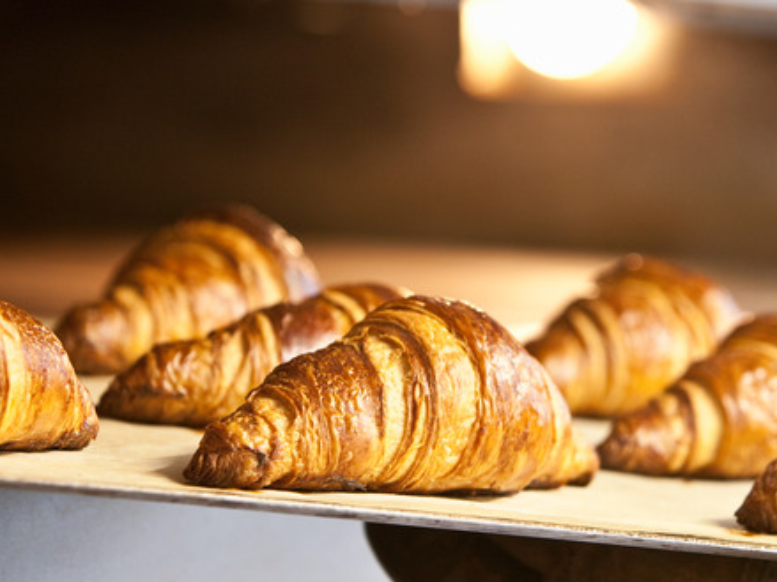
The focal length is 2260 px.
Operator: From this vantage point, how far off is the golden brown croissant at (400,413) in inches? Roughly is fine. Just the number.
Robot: 30
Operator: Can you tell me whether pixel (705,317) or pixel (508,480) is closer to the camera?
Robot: pixel (508,480)
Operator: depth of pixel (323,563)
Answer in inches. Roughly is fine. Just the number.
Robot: 40
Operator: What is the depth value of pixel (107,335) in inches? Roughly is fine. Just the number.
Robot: 36
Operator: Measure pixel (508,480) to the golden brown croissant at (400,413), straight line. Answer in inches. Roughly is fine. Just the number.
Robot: 2
